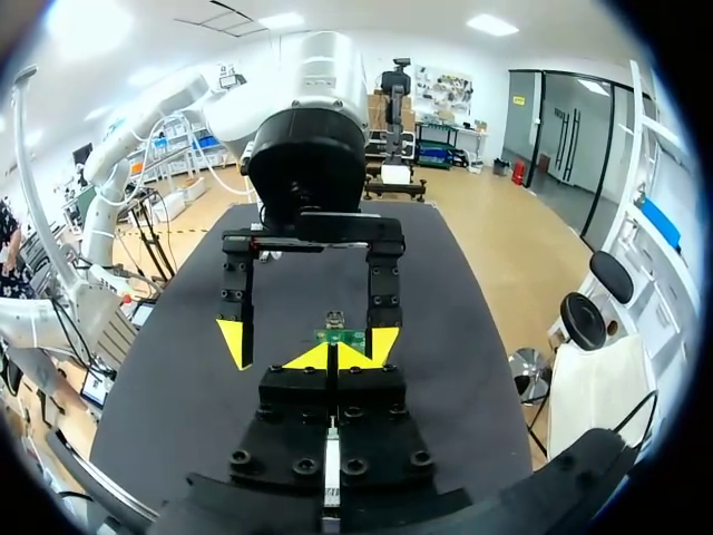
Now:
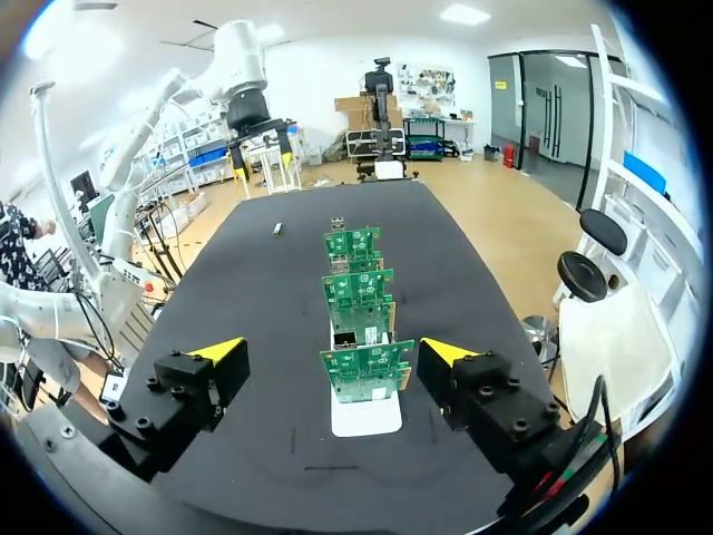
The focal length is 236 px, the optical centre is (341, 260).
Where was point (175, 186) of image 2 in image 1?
[176, 167]
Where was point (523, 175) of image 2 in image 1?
[530, 194]
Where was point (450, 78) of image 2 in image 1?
[468, 87]
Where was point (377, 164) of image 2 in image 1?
[384, 167]
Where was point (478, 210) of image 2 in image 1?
[482, 227]
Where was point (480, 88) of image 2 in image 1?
[498, 101]
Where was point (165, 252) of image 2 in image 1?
[154, 242]
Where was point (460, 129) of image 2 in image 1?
[472, 140]
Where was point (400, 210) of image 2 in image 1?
[408, 244]
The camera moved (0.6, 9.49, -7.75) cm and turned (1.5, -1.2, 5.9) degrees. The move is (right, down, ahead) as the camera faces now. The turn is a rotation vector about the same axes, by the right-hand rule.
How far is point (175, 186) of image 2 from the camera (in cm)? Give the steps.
Same point in image 1: (176, 167)
Lens distortion: too large to triangulate
Depth ≈ 376.2 cm
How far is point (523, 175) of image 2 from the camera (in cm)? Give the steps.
Same point in image 1: (530, 194)
Lens distortion: too large to triangulate
Depth ≈ 284.2 cm
